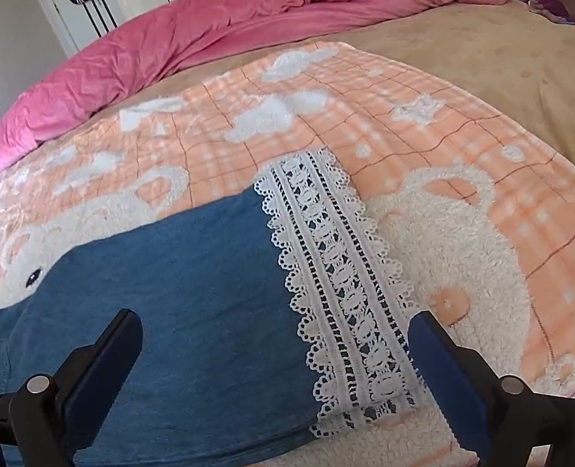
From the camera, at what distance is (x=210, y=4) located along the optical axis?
71.2cm

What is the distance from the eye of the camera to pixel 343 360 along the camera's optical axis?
0.16m

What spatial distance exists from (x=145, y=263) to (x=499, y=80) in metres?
0.46

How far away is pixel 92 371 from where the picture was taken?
69 mm

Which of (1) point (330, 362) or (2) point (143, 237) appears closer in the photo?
(1) point (330, 362)

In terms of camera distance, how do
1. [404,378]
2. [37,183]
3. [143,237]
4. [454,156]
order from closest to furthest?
[404,378], [454,156], [143,237], [37,183]

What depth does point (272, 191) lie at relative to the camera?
0.868ft

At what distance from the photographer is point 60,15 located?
227.1cm

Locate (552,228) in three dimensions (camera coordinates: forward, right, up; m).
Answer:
(0.178, 0.186, 0.001)

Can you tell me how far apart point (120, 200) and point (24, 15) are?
335.5cm

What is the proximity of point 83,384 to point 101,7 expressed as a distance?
3.71 m

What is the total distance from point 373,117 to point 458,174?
0.13 metres

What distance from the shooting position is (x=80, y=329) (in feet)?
0.77

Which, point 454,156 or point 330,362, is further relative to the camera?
point 454,156

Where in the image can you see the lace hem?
[344,289]

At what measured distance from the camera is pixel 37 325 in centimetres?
25.0

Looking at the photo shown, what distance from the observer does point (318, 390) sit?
0.507 ft

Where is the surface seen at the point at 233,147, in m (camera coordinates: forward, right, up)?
(0.388, -0.065, 0.104)

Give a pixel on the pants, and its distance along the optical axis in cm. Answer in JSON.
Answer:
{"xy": [181, 299], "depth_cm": 22.9}

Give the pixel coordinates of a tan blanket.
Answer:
(550,81)
